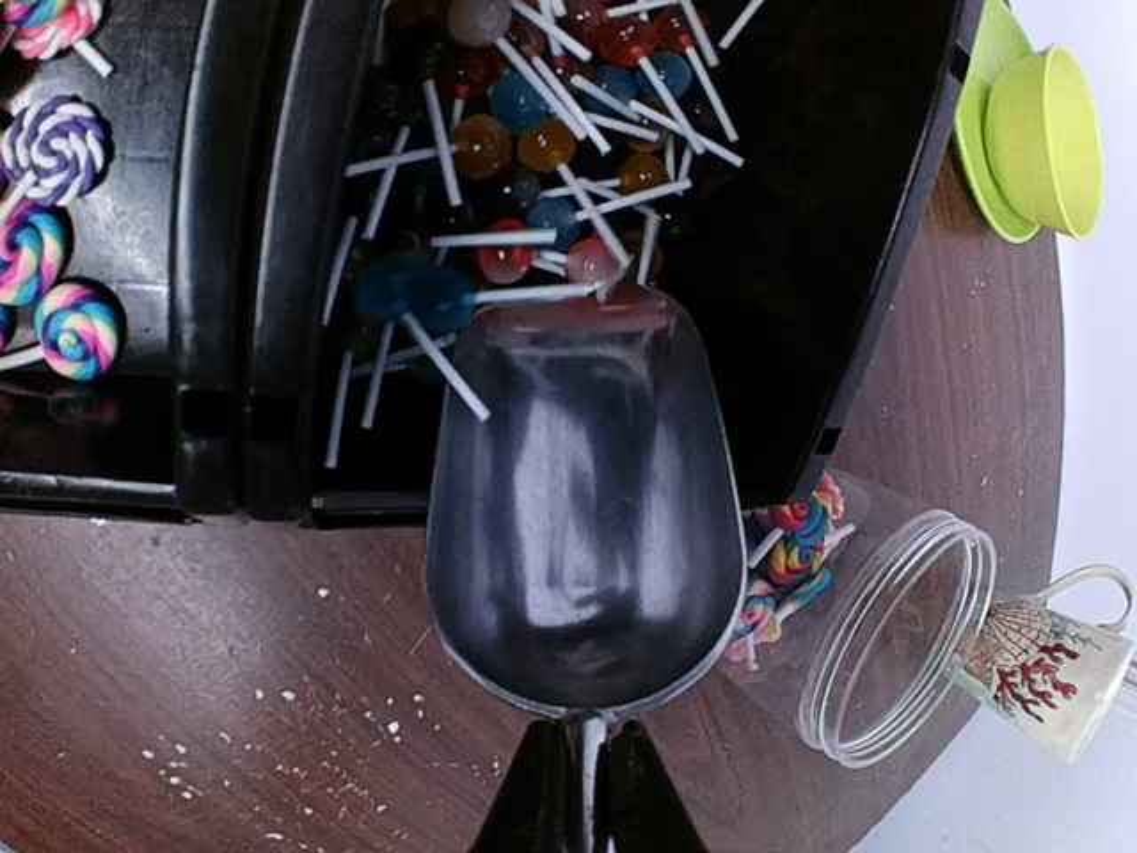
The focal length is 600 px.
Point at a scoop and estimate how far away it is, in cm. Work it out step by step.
Pixel: (587, 560)
Edge pixels: (429, 590), (742, 543)
Apparent size = √((742 − 429)² + (590 − 543)²) = 317 px
Real size ≈ 5.7 cm
Depth = focal length × real size / apparent size = 600 × 5.7 / 317 = 10.8 cm
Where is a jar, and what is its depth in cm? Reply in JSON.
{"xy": [901, 550], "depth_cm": 14.3}
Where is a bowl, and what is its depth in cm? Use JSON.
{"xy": [1043, 137], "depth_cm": 21.4}
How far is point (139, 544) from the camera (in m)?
0.14
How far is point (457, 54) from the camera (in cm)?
11.4
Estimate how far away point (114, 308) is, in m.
0.11
